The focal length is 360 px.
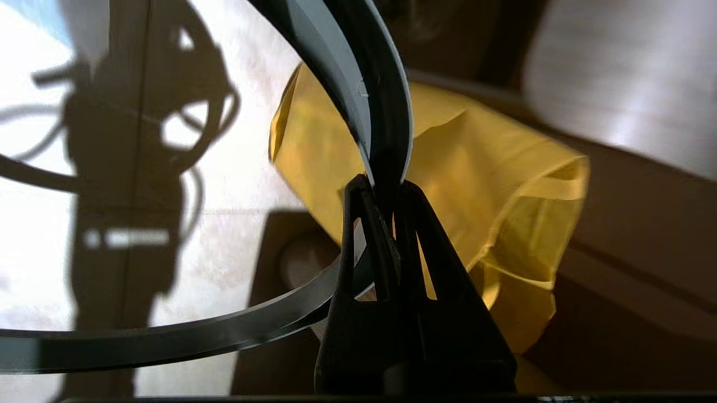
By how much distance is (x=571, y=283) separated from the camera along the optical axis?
40.7cm

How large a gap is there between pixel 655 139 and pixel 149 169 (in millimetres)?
486

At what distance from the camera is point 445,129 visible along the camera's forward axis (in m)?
0.295

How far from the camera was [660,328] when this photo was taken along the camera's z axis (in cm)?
36.0

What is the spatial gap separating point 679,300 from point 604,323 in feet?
0.234

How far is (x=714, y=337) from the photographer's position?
1.094 ft

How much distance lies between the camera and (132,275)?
18.56 inches

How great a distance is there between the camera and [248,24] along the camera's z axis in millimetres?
434

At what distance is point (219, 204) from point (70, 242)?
171 millimetres

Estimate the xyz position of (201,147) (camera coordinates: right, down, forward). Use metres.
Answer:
(-0.198, -0.067, 0.459)

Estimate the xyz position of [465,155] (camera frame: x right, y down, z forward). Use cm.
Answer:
(8.2, -3.4, 27.3)

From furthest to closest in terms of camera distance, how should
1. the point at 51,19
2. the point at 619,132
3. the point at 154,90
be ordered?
the point at 154,90 → the point at 51,19 → the point at 619,132

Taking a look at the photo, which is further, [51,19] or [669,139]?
[51,19]

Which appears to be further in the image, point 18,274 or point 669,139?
point 18,274

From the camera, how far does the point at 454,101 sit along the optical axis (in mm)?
304

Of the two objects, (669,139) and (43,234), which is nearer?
(669,139)

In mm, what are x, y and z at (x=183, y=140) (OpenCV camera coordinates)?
(-214, -74, 443)

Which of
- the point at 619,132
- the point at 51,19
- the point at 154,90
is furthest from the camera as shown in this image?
the point at 154,90

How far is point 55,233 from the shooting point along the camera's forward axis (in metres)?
0.404

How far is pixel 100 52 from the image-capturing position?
366 millimetres

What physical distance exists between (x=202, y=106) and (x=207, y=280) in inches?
10.11

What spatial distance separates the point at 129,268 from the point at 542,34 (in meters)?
0.515

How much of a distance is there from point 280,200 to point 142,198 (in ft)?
0.607
